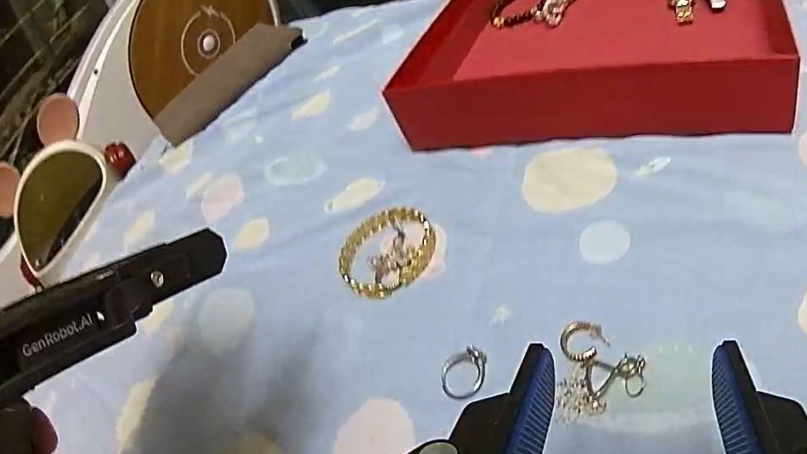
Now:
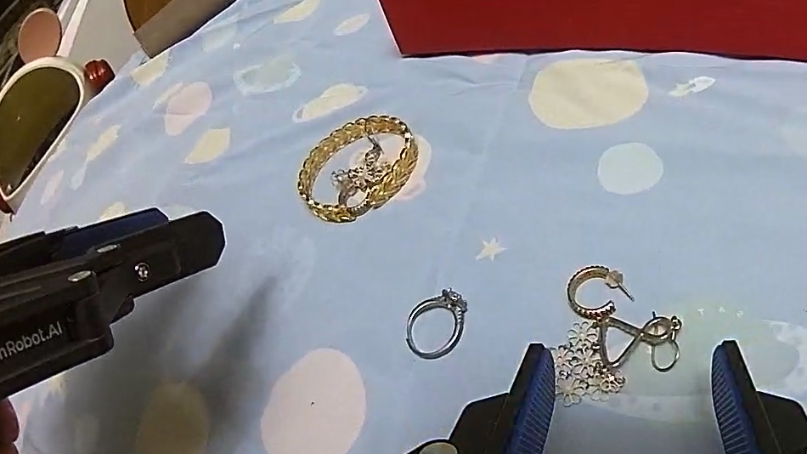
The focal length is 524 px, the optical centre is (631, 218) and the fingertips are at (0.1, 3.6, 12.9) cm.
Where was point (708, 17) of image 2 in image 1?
[664, 104]
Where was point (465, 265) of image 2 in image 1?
[482, 328]
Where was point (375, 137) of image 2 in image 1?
[399, 225]
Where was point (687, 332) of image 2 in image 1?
[651, 367]
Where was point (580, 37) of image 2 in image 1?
[560, 129]
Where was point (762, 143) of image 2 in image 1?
[709, 211]
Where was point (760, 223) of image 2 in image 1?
[706, 278]
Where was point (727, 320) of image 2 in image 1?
[682, 356]
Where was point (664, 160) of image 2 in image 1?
[631, 232]
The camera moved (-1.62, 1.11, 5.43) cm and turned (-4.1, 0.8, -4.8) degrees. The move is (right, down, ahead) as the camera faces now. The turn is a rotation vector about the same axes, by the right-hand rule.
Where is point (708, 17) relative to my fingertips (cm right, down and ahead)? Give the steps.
In image 1: (664, 104)
Lens distortion: too large to triangulate
Depth by eye ≈ 22.3 cm
Right of the camera ≈ 3.5 cm
Down from the camera ≈ -9.1 cm
From the fingertips = (right, down, depth) − fingertips = (3.5, -9.1, 22.3) − (0.1, 3.6, 12.9) = (3.4, -12.7, 9.4) cm
Is that point where the fingertips would close? no
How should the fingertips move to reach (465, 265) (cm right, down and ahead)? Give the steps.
In image 1: (482, 328)
Lens distortion: too large to triangulate
Depth by eye ≈ 17.5 cm
Right of the camera ≈ -5.8 cm
Down from the camera ≈ 1.6 cm
From the fingertips = (right, down, depth) − fingertips = (-5.8, 1.6, 17.5) − (0.1, 3.6, 12.9) = (-5.9, -2.0, 4.6) cm
Is that point where the fingertips would close? no
